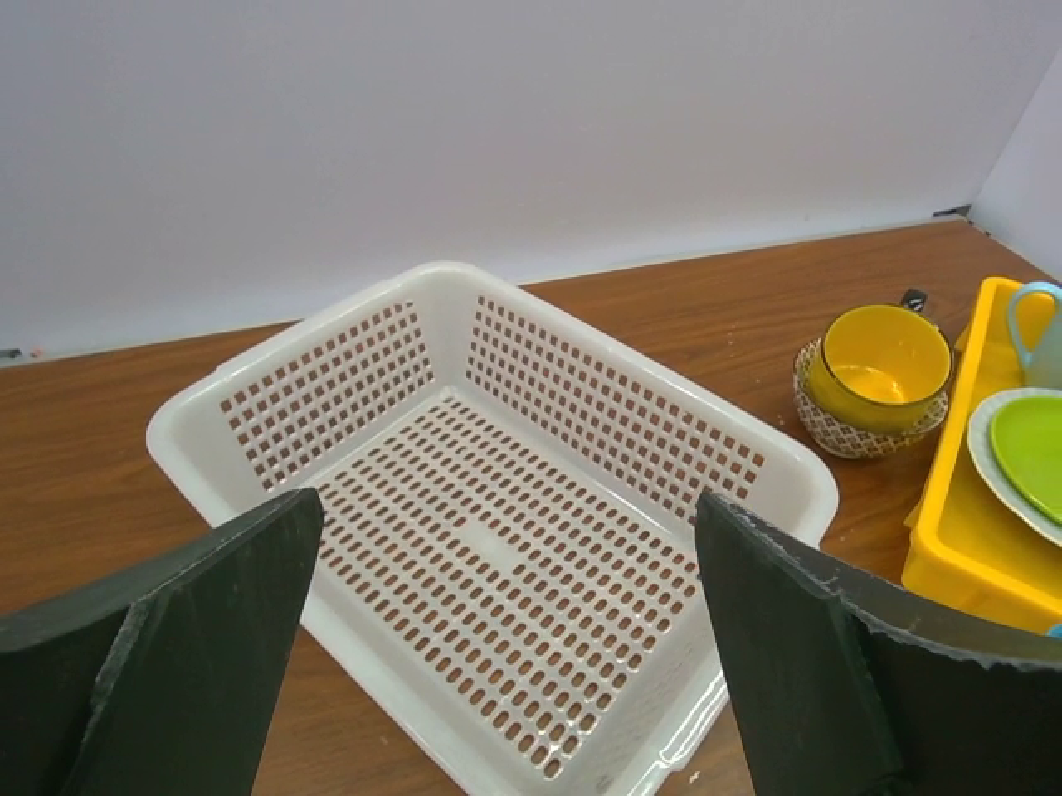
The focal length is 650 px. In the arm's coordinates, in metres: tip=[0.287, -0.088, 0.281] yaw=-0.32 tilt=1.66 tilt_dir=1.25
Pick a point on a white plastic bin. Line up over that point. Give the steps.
White plastic bin: at (510, 465)
Spot straight below the gripper: below the image
Error right in the image ≈ -0.006 m
Error up in the image ≈ 0.243 m
Image right, in the arm's axes = (cos(yaw), sin(yaw)) = (cos(-0.32), sin(-0.32)) = (0.949, -0.315)
Image up, in the arm's axes = (-sin(yaw), cos(yaw)) = (0.315, 0.949)
Move = error right * image right + error up * image up = -0.006 * (0.949, -0.315) + 0.243 * (0.315, 0.949) = (0.071, 0.232) m
Goal = tip + move = (0.287, -0.088) + (0.071, 0.232) = (0.358, 0.144) m
Length of the move = sqrt(0.071^2 + 0.232^2) = 0.243 m
Lined up before the move (within 0.02 m)? 0.243 >= 0.02, so no
